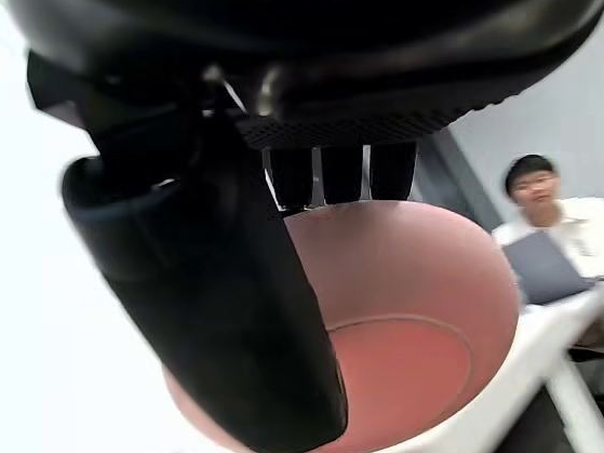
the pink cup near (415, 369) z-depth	4.7 in
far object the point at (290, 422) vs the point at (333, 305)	The point at (333, 305)
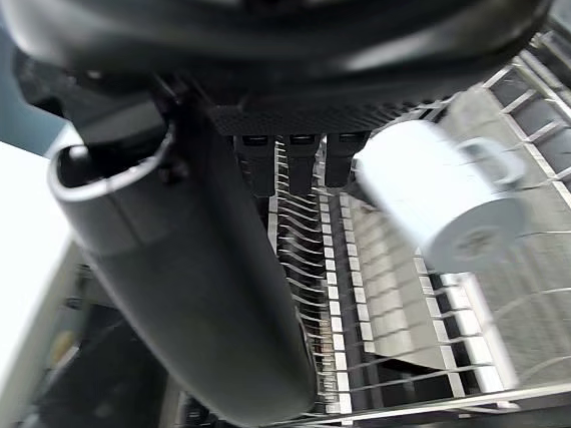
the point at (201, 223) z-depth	2.0 in
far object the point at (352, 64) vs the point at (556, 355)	The point at (556, 355)
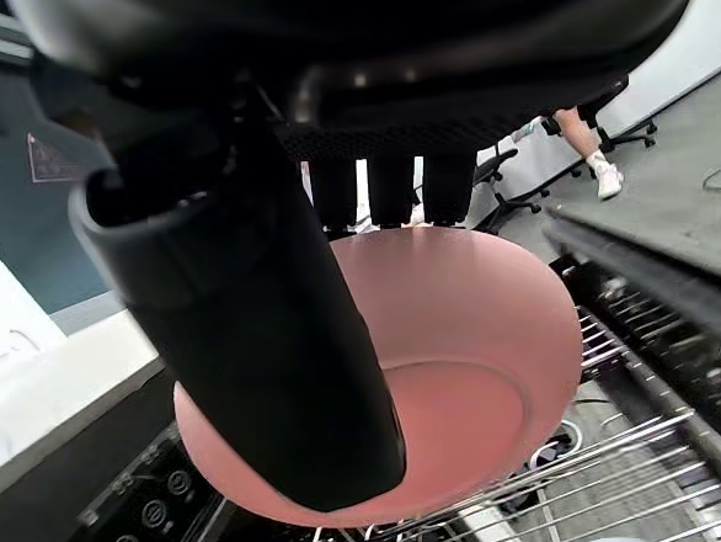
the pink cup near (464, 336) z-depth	4.1 in
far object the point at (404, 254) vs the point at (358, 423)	The point at (404, 254)
